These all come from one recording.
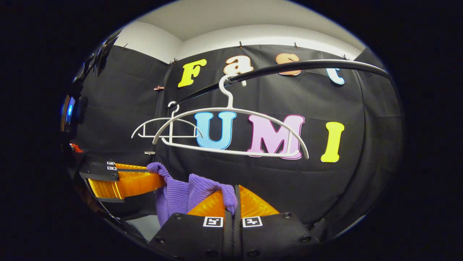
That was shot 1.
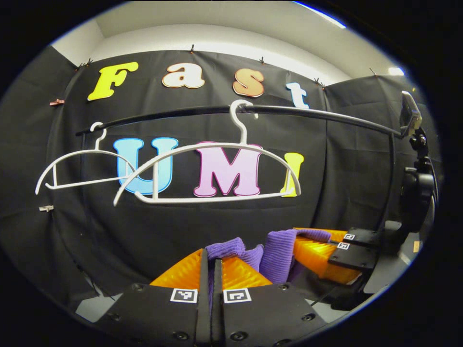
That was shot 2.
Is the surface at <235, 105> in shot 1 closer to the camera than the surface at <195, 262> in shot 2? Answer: no
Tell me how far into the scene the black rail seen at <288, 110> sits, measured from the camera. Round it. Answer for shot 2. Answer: approx. 25 centimeters
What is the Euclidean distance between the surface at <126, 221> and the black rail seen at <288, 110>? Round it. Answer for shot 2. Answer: approx. 86 centimeters
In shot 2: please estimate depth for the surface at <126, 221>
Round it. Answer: approx. 63 centimeters
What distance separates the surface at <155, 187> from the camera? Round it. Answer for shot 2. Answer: approx. 20 centimeters
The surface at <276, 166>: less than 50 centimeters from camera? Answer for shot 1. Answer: no
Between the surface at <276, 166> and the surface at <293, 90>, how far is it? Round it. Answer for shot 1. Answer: approx. 56 centimeters
